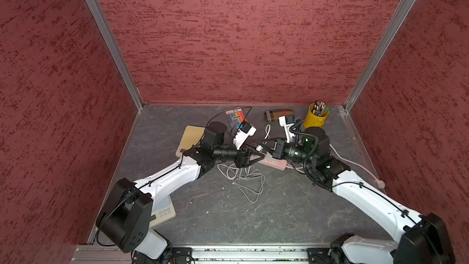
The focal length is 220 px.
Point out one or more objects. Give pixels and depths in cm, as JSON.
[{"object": "pens in cup", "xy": [319, 108], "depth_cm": 99.5}]
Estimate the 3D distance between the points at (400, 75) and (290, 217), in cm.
72.8
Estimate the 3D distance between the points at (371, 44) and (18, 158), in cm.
133.9
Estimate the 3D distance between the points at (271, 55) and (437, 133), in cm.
68.0
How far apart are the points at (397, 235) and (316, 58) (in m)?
0.799
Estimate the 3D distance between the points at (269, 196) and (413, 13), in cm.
90.0
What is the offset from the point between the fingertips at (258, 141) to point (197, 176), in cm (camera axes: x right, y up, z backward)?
-19.1, -8.7, 14.0
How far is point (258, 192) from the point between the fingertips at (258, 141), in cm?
26.2
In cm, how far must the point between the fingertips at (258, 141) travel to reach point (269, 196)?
28.4
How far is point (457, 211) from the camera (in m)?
0.659
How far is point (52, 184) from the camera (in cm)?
67.0
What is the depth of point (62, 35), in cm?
70.5
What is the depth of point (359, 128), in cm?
117.6
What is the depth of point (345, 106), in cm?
125.6
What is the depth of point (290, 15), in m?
0.868
